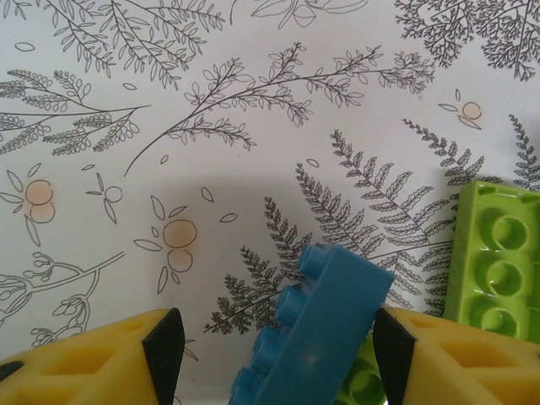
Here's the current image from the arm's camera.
how far between pixel 380,391 and pixel 144,35
(Unit: cm) Just the number.
16.4
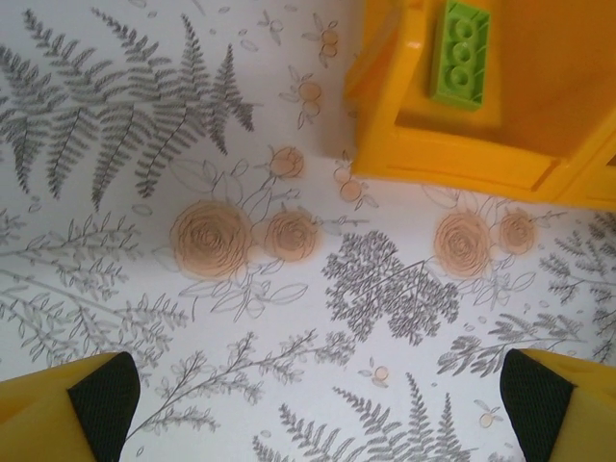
how far between pixel 130,54 and pixel 538,280
(Unit: cm) Just the number.
27.3
